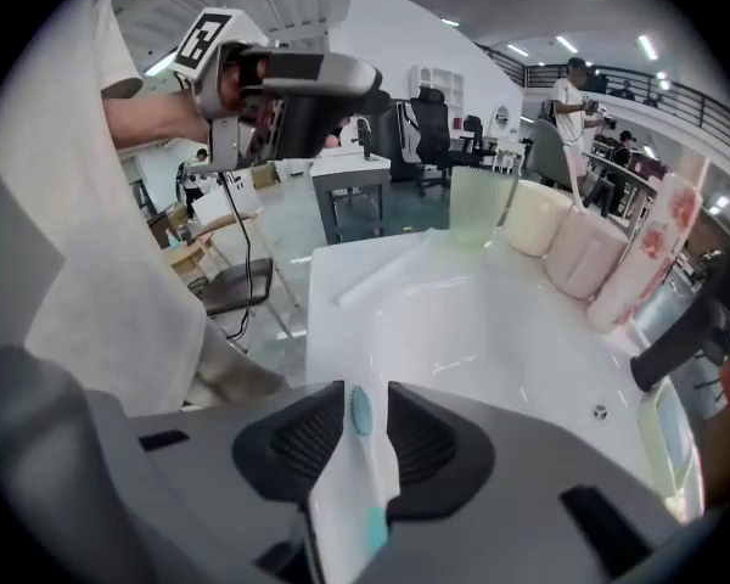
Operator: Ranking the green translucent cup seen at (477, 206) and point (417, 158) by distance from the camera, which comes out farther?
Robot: It would be point (417, 158).
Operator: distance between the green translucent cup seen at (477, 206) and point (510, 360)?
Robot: roughly 0.189m
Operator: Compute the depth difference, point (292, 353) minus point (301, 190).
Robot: Estimated -2.725m.
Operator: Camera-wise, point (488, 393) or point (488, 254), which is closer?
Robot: It looks like point (488, 393) is nearer.
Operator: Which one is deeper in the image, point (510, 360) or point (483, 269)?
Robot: Point (483, 269), it's more distant.
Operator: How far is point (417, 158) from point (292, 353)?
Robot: Straight line: 2.672m.
